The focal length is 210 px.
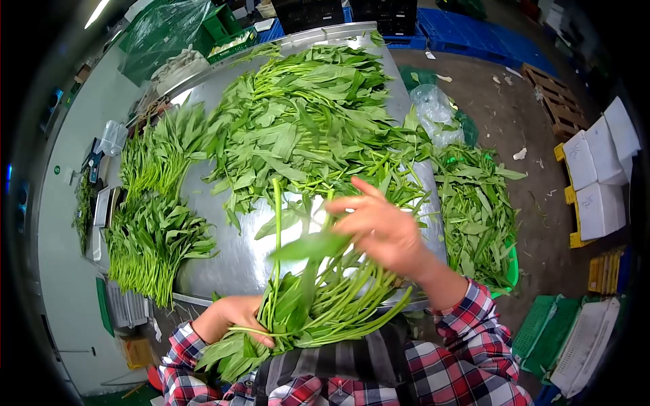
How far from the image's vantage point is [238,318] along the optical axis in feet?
0.791

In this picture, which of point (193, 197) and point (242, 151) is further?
point (193, 197)

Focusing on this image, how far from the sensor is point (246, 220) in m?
0.565

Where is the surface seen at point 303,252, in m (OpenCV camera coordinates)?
(-0.023, 0.044, 0.183)

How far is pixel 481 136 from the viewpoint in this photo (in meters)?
1.329

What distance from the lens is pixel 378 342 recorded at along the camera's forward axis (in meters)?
0.234

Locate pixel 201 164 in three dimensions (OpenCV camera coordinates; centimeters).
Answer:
(-46.7, -14.4, 65.3)

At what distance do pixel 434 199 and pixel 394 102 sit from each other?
1.059 feet

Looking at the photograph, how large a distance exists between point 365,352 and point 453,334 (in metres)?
0.138

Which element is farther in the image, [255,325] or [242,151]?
[242,151]

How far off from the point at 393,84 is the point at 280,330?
0.725 metres

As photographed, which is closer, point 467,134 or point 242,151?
point 242,151

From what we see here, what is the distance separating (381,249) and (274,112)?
0.499 m

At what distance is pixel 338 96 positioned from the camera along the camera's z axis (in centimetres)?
52.8

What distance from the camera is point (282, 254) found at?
0.613 feet

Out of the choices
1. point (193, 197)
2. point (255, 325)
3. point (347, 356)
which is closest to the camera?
point (347, 356)

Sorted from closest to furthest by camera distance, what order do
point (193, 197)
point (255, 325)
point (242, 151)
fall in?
point (255, 325) < point (242, 151) < point (193, 197)

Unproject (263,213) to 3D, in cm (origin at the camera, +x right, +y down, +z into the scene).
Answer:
(-18.1, 2.7, 55.8)

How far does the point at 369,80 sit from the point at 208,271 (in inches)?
30.38

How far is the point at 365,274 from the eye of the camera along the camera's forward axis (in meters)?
0.286

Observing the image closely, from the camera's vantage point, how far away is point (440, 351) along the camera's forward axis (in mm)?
173

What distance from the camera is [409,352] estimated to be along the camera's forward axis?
19.9cm

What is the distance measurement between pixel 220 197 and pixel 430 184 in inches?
24.49
